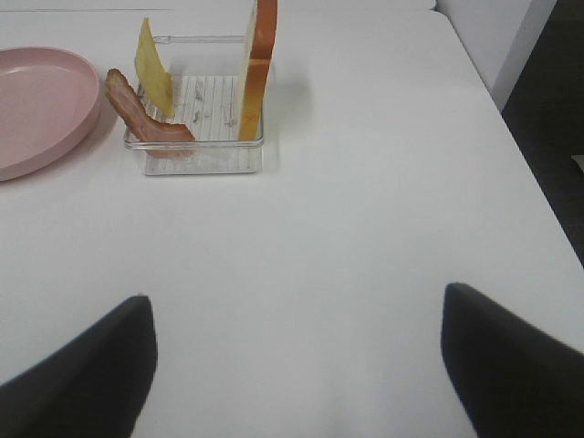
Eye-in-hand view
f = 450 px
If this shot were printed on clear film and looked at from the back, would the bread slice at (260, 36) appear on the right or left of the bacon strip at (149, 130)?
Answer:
left
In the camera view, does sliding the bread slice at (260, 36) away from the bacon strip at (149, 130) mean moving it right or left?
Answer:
right
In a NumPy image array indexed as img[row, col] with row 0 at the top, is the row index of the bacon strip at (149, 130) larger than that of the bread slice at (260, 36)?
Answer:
yes
